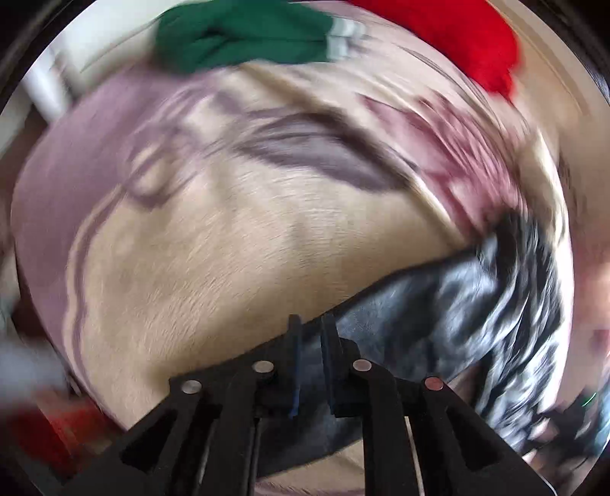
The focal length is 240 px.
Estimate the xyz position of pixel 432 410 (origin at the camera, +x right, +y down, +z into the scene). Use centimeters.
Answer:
(3.7, 4.5, 5.1)

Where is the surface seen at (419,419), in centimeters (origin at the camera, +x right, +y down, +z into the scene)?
(3.5, 5.0, 5.5)

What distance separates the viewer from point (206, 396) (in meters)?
0.060

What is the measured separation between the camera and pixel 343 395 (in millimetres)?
65

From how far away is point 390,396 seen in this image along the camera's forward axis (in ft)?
0.191

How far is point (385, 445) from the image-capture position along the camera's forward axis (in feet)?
0.134

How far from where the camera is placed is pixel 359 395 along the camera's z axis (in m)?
0.065

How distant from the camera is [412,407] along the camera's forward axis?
59 mm

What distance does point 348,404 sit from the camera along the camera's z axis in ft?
0.204

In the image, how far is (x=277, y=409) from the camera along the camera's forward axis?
0.062 m

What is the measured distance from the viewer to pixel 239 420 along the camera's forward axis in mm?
51

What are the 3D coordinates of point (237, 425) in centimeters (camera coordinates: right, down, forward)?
(-1.9, 4.5, 5.0)
